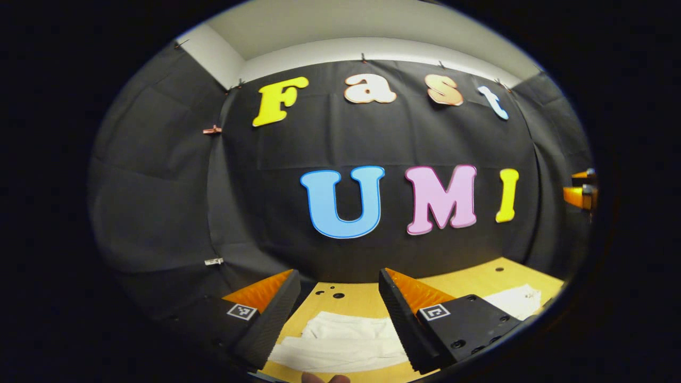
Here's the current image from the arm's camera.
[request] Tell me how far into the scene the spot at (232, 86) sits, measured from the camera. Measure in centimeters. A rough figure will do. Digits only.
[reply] 70
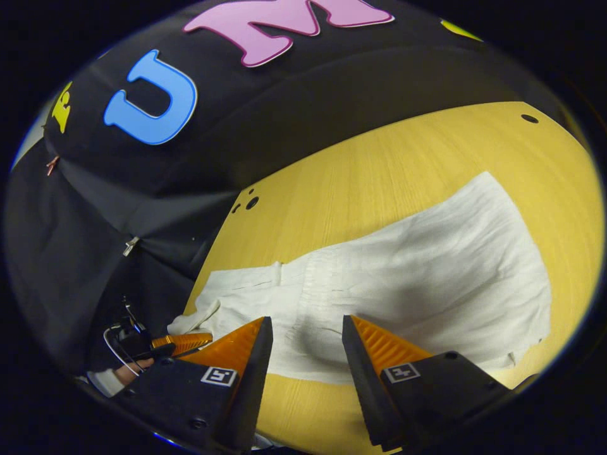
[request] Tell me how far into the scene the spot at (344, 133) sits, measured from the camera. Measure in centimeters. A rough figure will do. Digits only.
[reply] 48
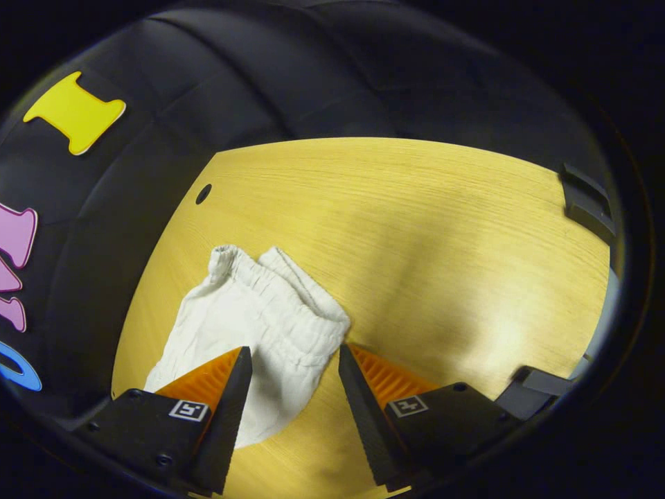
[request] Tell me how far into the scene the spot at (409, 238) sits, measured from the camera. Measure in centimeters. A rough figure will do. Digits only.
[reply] 17
